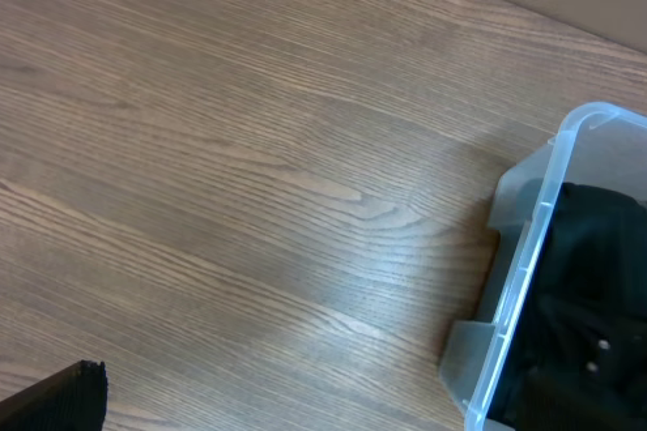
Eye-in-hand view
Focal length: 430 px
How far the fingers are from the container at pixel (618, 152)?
Measured from the fingertips, the container is 0.38 m away.
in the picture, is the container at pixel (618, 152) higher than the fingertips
Yes.
